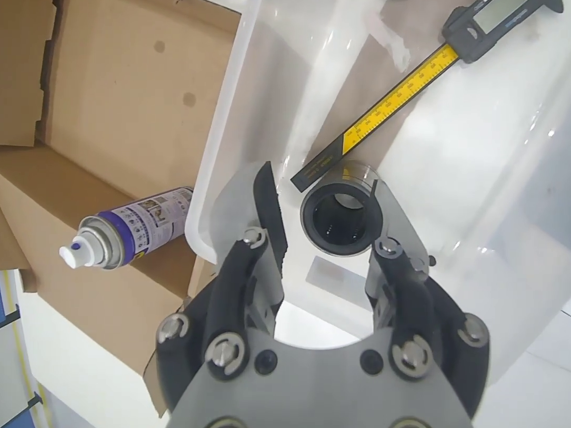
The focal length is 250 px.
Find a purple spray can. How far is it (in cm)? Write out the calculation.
Location: (129, 228)
Edges: (121, 206), (137, 258)
Size in the image = sqrt((137 - 121)**2 + (258 - 206)**2) = 54 px
True size ~ 4.1 cm
Depth = focal length * true size / size in the image = 250 * 4.1 / 54 = 19.0 cm
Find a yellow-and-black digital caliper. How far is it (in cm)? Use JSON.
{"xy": [460, 43], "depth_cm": 16.3}
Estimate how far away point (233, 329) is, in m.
0.067
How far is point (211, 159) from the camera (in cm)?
13.5
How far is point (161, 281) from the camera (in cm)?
21.0
